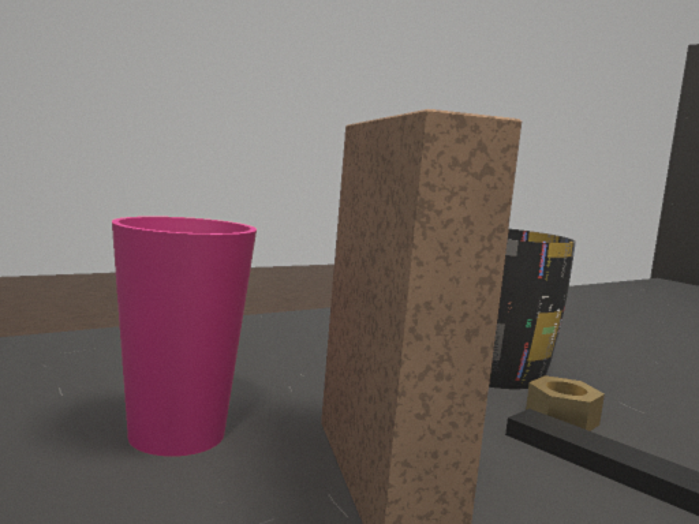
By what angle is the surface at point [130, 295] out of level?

About 84°

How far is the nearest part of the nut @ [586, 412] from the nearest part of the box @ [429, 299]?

About 3.9 inches

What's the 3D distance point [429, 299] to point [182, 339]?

About 5.0 inches

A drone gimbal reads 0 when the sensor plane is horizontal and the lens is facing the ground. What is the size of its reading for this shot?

About 81°

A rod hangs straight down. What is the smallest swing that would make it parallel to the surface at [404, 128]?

About 0°

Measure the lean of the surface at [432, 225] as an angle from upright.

About 0°

